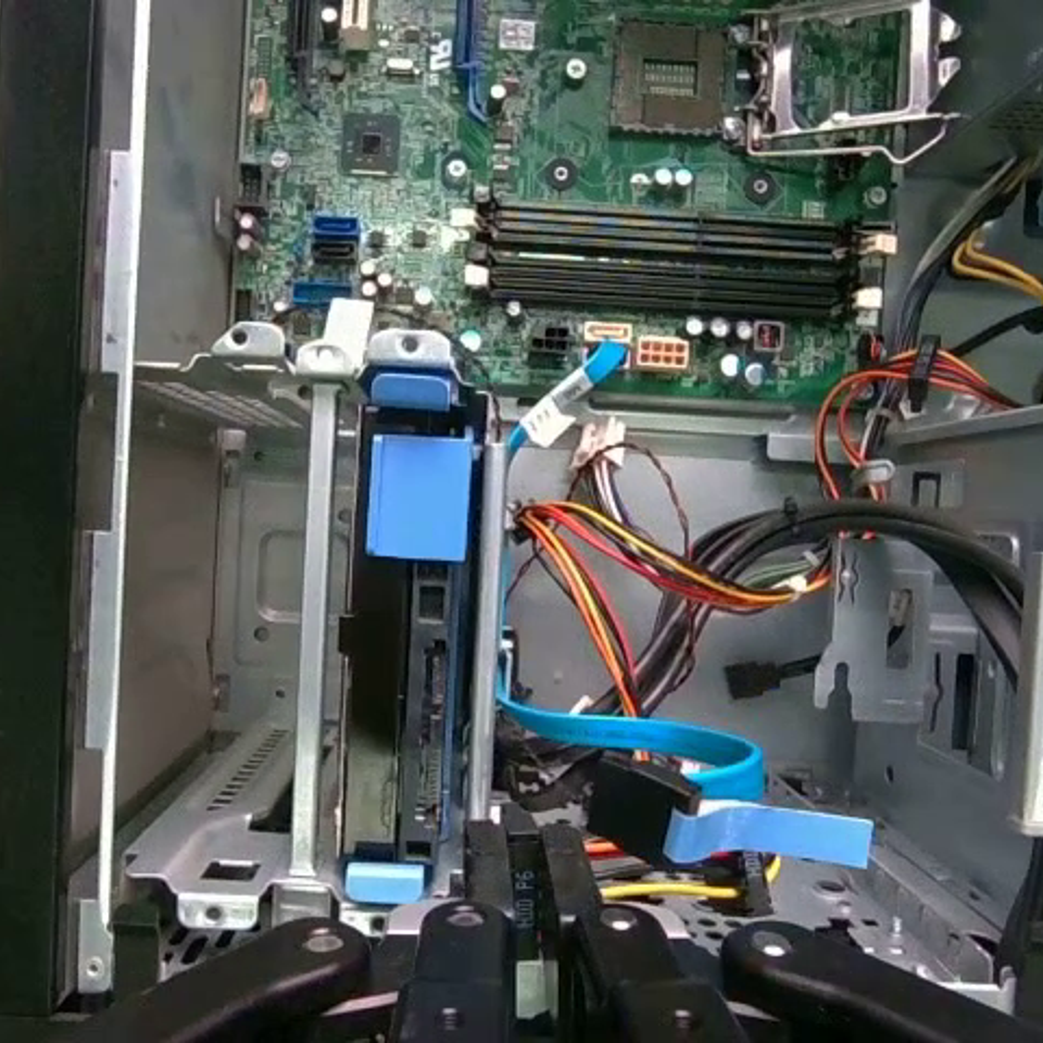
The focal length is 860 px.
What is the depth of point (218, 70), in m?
0.297
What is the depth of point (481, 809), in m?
0.194
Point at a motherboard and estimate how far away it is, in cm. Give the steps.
Position in the image: (526, 174)
Edges: (240, 186), (892, 205)
Size in pixels = sqrt((892 - 240)**2 + (205 - 186)**2) = 652 px
True size ~ 24.3 cm
Depth = focal length * true size / size in pixels = 860 * 24.3 / 652 = 32.1 cm
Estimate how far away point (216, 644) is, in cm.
33.7
